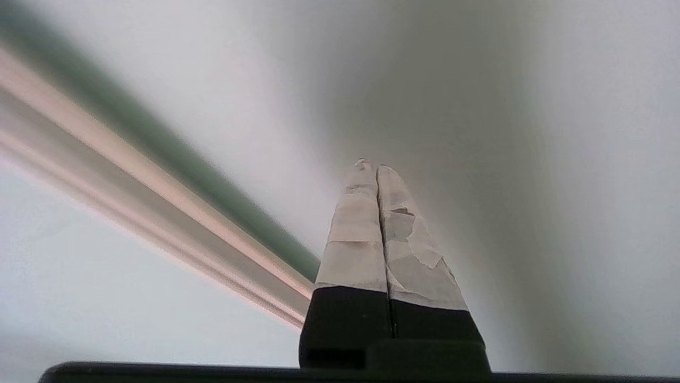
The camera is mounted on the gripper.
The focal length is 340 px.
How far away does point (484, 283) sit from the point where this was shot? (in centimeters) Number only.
30.3
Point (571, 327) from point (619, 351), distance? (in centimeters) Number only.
9.9
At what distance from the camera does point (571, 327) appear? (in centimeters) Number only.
35.7
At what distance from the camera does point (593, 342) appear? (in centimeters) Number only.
38.1
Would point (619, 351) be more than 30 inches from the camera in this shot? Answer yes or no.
no
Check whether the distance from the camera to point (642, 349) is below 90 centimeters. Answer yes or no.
yes
